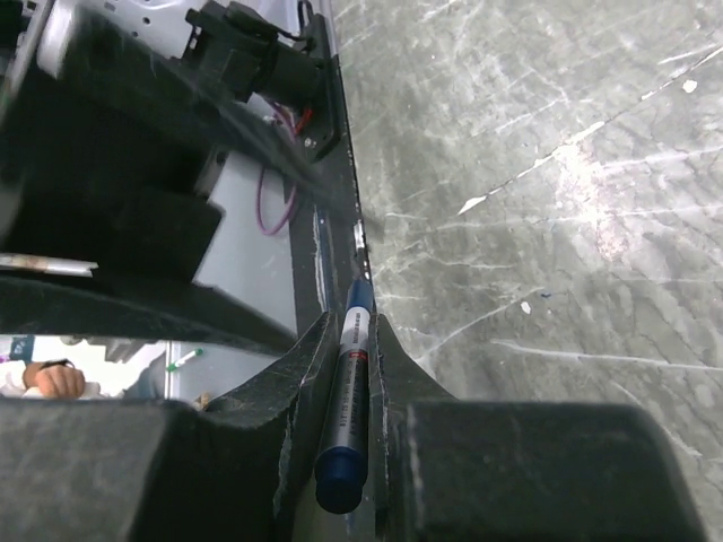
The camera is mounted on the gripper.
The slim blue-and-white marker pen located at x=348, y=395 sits 10.8 centimeters from the camera.
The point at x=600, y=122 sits 25.5 centimeters from the camera.
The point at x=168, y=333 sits 16.6 centimeters from the camera.
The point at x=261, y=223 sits 57.9 centimeters from the camera.
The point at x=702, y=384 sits 19.8 centimeters from the camera.
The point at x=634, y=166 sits 23.6 centimeters from the camera.
